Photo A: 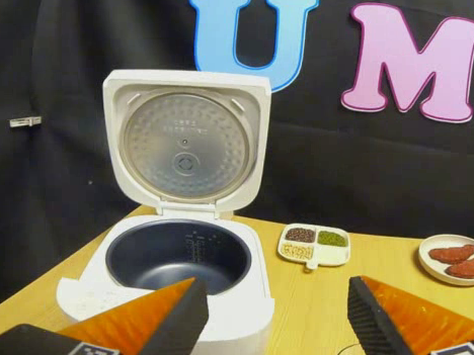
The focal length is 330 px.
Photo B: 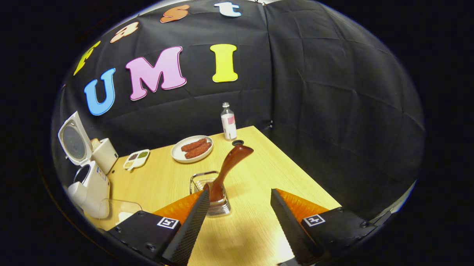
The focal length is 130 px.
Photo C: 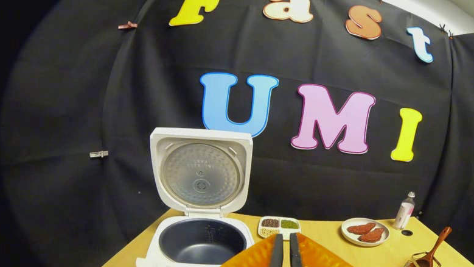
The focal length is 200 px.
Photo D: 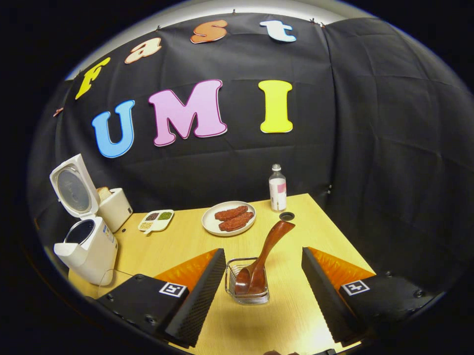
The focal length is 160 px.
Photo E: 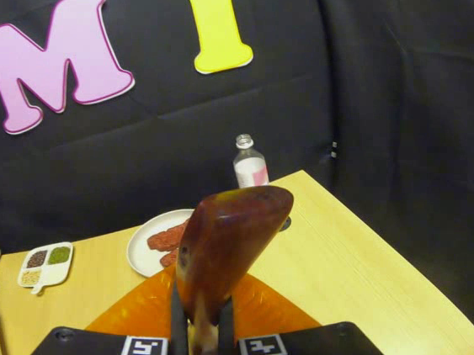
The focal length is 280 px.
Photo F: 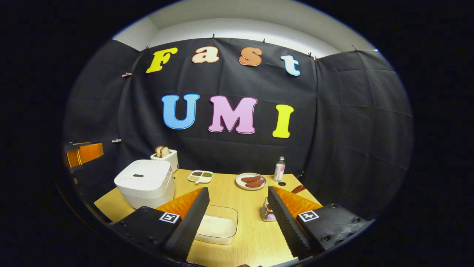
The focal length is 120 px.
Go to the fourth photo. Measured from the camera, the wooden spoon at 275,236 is 243 millimetres away.
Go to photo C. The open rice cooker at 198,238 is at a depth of 454 millimetres.
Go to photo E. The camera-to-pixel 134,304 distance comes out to 94 millimetres.
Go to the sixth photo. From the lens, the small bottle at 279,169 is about 723 millimetres away.
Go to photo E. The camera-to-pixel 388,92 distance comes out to 642 millimetres.
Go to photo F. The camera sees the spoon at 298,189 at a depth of 375 millimetres.
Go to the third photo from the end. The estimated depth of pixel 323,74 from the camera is 595 millimetres.
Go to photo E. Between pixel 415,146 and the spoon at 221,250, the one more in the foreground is the spoon at 221,250.
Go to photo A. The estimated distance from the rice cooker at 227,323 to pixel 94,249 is 478 millimetres.
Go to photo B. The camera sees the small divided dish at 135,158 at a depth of 481 millimetres.
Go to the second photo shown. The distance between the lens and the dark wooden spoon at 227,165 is 206 millimetres.
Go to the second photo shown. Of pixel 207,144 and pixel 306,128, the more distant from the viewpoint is pixel 306,128.
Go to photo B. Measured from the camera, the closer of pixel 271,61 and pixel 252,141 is pixel 252,141.
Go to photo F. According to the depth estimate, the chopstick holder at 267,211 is 355 millimetres from the camera.
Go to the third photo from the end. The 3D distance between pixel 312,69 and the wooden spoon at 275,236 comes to 906 millimetres.
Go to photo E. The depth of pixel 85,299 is 418 millimetres.
